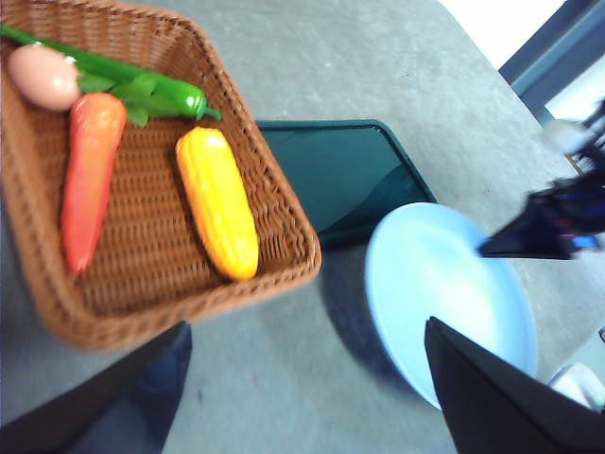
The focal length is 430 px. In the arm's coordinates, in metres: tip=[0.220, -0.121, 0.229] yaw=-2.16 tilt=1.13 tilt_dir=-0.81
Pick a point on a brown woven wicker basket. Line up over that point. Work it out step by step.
Brown woven wicker basket: pixel (285, 202)
Going straight down, the gripper lands: below the image
Gap right in the image ≈ 0.043 m
Gap up in the image ≈ 0.197 m
Image right, in the arm's axes = (cos(yaw), sin(yaw)) = (cos(-2.16), sin(-2.16)) = (-0.556, -0.831)
Image up, in the arm's axes = (-sin(yaw), cos(yaw)) = (0.831, -0.556)
Move = gap right × image right + gap up × image up = 0.043 × (-0.556, -0.831) + 0.197 × (0.831, -0.556) = (0.140, -0.145) m
New position = tip + move = (0.220, -0.121) + (0.140, -0.145) = (0.360, -0.266) m
Length of the move = √(0.140² + (-0.145)²) = 0.202 m
Lined up before moving (within 0.02 m)? 0.202 ≥ 0.02, so no
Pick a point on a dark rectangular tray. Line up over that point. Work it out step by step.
Dark rectangular tray: pixel (340, 174)
Going straight down, the gripper lands: below the image
Gap right in the image ≈ 0.131 m
Gap up in the image ≈ 0.327 m
Image right, in the arm's axes = (cos(yaw), sin(yaw)) = (cos(-2.16), sin(-2.16)) = (-0.556, -0.831)
Image up, in the arm's axes = (-sin(yaw), cos(yaw)) = (0.831, -0.556)
Move = gap right × image right + gap up × image up = 0.131 × (-0.556, -0.831) + 0.327 × (0.831, -0.556) = (0.199, -0.291) m
New position = tip + move = (0.220, -0.121) + (0.199, -0.291) = (0.419, -0.412) m
Length of the move = √(0.199² + (-0.291)²) = 0.353 m
Lined up before moving (within 0.02 m)? 0.353 ≥ 0.02, so no
